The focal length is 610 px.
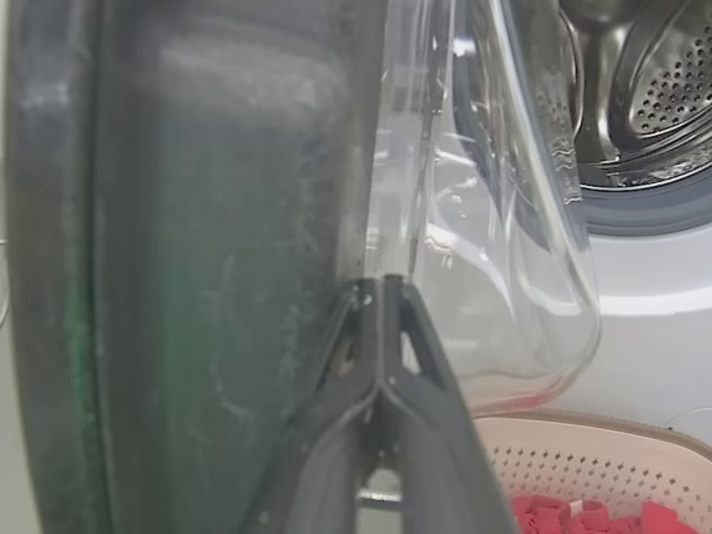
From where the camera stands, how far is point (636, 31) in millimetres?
816

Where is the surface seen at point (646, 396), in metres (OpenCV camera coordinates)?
(0.318, 0.143, 0.655)

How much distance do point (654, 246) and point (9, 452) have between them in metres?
0.749

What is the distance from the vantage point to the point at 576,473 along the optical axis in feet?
2.074

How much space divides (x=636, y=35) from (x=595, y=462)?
57.5cm

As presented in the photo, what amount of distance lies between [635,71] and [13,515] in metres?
0.950

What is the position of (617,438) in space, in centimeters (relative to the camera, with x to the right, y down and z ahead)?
(26.5, 17.5, 60.8)

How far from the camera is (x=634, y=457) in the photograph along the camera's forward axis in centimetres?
61.1

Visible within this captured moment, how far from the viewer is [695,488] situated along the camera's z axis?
1.927 ft

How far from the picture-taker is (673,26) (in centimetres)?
78.9

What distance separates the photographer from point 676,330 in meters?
0.600

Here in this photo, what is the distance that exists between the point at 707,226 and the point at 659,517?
0.948 ft

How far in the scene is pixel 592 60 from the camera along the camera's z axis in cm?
85.2

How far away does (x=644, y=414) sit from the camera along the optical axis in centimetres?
66.9

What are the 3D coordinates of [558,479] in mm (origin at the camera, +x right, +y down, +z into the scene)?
(213, 226, 638)

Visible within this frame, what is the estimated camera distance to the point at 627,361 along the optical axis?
63.5cm
